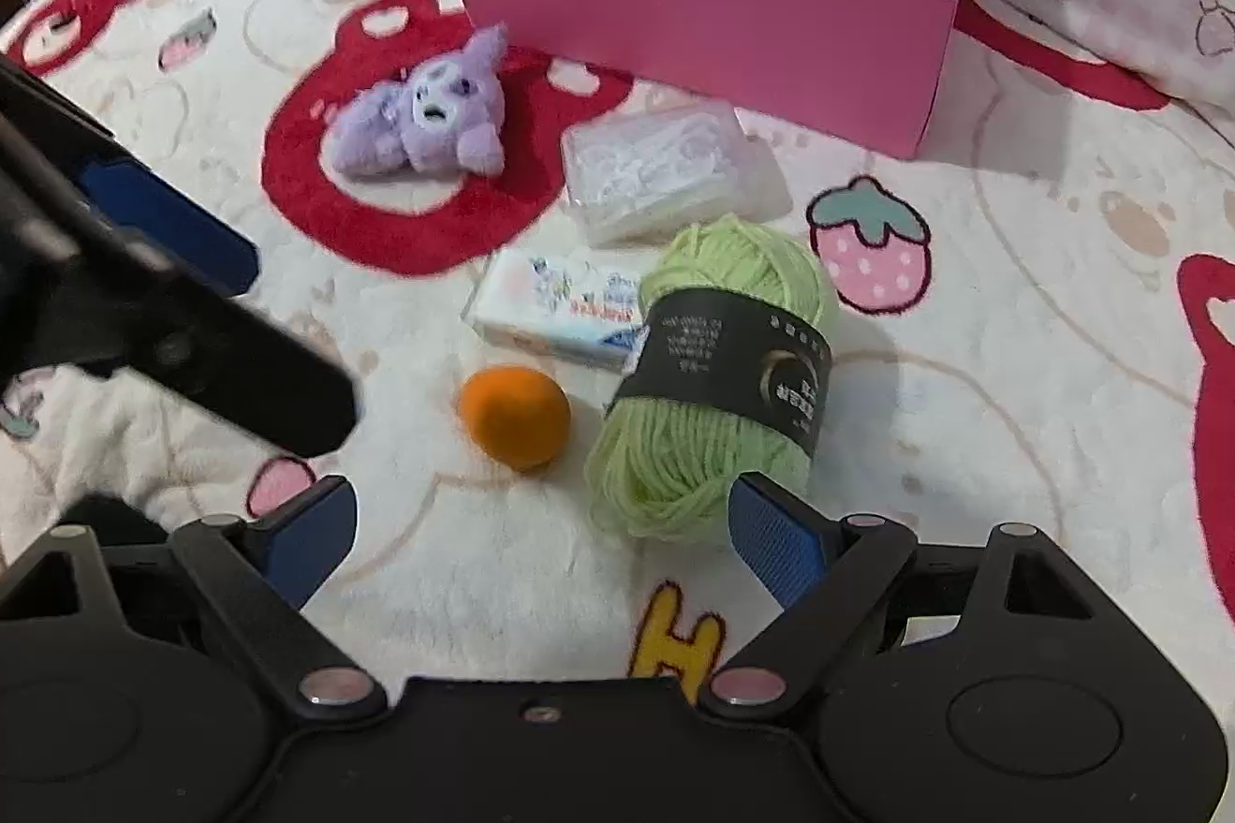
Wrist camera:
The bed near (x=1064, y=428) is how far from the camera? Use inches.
Somewhere near 8.1 in.

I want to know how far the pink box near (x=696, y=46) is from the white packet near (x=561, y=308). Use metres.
My estimate is 0.144 m.

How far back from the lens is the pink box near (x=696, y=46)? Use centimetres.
Somewhere near 30.1 cm.

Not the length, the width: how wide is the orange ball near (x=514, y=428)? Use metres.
I'd say 0.044 m.

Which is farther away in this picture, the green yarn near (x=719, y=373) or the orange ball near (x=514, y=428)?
It's the orange ball.

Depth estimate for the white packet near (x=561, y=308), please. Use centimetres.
26.6 cm, roughly.

